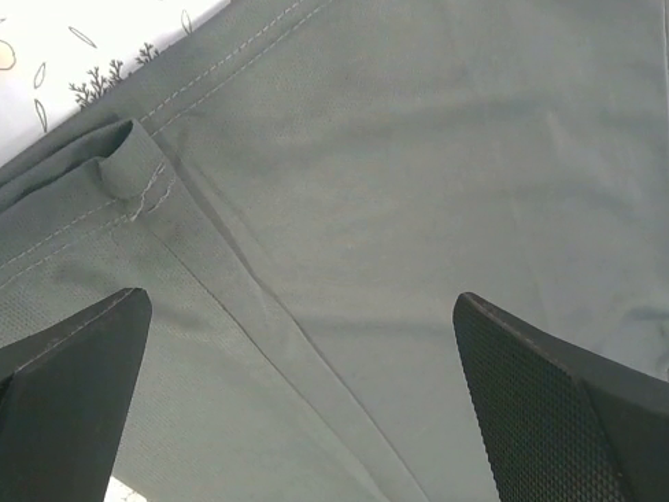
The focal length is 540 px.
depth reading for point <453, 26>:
214 mm
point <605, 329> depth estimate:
378 mm
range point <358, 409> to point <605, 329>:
196 mm
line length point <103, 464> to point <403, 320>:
181 mm
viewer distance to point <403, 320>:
275 mm
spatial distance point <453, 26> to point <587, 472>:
180 mm
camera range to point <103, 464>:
116 mm
